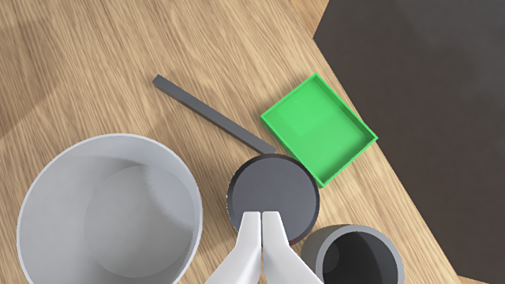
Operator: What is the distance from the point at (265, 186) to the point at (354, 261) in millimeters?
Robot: 147
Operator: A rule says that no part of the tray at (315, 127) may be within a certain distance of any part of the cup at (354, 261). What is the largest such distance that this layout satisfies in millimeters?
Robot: 42
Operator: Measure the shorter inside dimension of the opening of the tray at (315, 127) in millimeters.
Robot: 81
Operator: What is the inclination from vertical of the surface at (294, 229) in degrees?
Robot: 90
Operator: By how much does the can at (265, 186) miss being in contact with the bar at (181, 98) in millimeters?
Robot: 18
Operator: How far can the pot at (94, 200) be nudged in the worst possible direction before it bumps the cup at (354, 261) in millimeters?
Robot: 89
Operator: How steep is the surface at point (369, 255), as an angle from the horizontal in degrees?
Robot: 86
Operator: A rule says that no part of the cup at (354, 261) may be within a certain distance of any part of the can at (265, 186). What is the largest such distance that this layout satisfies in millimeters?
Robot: 17
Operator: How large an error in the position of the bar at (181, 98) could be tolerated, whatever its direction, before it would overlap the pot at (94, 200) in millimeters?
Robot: 64
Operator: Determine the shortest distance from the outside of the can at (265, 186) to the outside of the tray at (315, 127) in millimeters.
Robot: 30
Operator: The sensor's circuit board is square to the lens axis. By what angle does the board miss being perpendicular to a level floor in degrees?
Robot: 76
